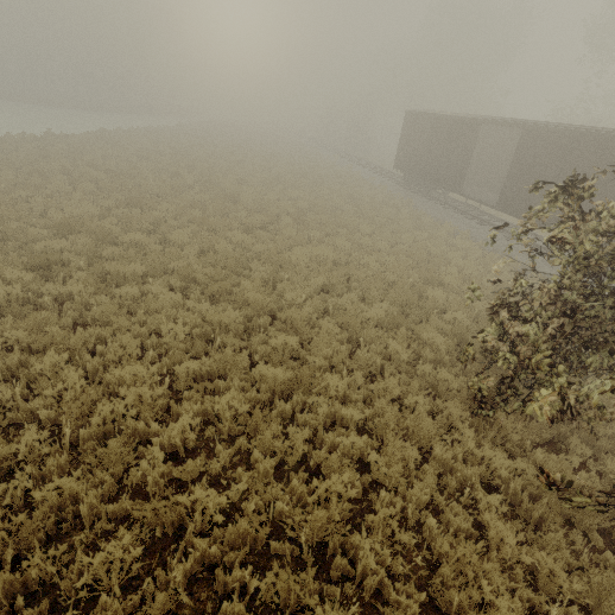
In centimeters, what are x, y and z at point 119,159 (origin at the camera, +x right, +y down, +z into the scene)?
(-1036, -821, 2137)

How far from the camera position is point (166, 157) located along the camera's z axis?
24.5 meters

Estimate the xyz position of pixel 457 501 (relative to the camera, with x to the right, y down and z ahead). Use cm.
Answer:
(222, 285, 554)

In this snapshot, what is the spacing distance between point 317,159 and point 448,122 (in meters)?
15.7

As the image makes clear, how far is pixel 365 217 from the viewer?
18613 millimetres

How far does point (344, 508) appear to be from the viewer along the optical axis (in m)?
4.98

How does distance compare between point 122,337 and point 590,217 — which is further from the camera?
point 122,337

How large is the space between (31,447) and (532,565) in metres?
6.59

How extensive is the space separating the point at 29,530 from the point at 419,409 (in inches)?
219

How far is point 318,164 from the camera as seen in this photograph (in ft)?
107

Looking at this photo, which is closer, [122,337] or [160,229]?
[122,337]

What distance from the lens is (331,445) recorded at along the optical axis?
6005mm

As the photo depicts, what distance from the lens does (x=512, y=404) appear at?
7.45 m

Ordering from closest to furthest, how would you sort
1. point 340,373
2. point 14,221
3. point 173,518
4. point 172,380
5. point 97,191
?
1. point 173,518
2. point 172,380
3. point 340,373
4. point 14,221
5. point 97,191

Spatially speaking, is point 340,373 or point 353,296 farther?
point 353,296

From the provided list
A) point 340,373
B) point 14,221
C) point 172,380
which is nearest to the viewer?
point 172,380

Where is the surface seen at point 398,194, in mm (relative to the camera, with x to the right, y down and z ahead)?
(5953, -7395, 24295)

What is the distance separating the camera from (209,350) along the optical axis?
25.6 feet

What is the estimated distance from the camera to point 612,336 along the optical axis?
5089 millimetres
